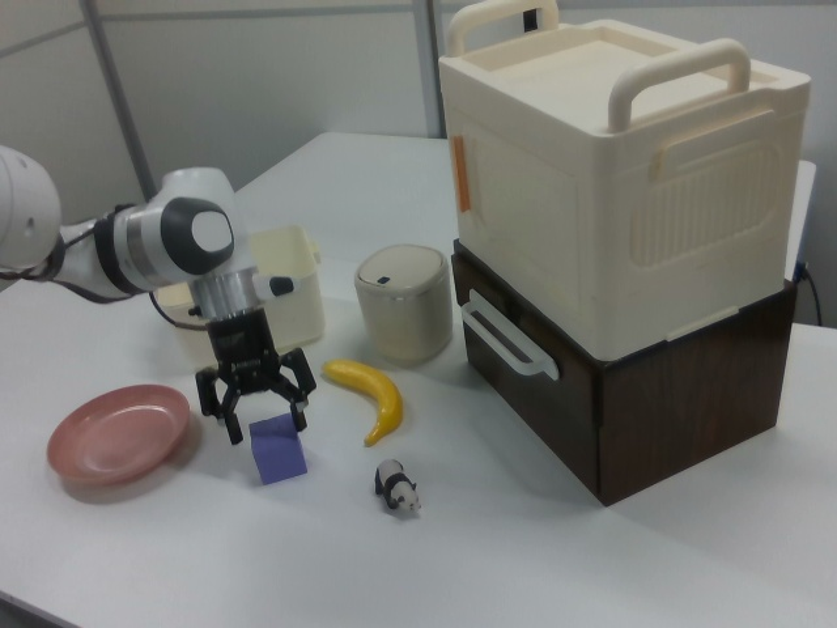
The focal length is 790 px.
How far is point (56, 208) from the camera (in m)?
0.688
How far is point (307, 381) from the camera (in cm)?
100.6
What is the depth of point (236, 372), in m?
1.004
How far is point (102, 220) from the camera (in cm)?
89.5
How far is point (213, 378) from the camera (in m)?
1.020
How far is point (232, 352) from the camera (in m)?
0.971
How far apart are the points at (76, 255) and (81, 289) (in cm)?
4.6
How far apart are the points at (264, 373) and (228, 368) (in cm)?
5.0
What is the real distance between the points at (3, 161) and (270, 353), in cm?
41.4
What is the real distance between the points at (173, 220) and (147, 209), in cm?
3.7
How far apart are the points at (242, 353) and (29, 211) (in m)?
0.359
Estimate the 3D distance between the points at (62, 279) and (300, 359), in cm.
29.0
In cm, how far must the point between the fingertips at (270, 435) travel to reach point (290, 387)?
6.9
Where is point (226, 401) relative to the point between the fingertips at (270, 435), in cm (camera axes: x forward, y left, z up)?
-1.6, 5.2, 4.6
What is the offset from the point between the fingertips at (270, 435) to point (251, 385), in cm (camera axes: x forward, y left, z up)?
-2.1, 1.9, 6.6
